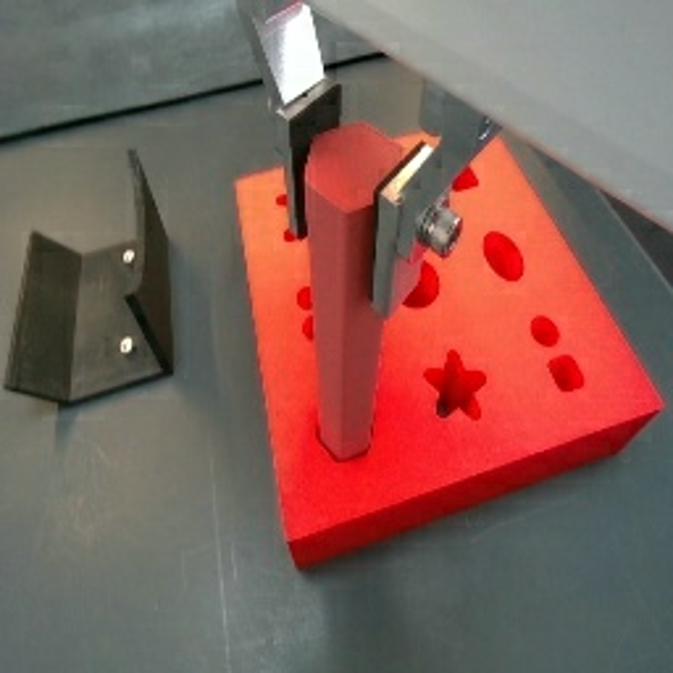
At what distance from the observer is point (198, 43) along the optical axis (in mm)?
475

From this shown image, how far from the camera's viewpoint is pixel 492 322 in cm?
26.9

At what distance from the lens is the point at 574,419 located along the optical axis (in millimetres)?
238

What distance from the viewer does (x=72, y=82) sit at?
459 mm

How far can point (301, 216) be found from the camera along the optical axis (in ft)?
0.487

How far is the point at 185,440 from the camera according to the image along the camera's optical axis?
0.969ft

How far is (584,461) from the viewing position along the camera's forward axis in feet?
0.882

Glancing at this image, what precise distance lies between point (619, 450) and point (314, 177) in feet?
0.886

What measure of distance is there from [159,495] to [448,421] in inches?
7.65

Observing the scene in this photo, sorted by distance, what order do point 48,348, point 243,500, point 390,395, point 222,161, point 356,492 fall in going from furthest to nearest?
point 222,161 → point 48,348 → point 243,500 → point 390,395 → point 356,492

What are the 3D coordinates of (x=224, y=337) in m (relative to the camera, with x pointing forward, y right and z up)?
(0.334, -0.085, -0.001)

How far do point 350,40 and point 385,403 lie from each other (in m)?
0.399

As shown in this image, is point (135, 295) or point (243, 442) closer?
point (135, 295)

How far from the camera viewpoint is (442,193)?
10.9cm

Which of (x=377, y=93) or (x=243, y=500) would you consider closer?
(x=243, y=500)

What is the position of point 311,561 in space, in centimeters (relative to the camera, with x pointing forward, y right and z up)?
(24.6, -1.0, -10.1)

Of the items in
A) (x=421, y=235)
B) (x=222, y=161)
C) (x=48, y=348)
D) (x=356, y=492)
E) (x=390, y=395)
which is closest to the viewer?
(x=421, y=235)

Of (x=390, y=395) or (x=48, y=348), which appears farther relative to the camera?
(x=48, y=348)

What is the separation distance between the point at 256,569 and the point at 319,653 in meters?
0.053

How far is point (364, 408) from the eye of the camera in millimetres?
199

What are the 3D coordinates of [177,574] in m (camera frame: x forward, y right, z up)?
(0.256, -0.095, -0.112)

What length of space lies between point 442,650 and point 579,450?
4.82 inches

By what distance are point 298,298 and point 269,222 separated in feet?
0.199
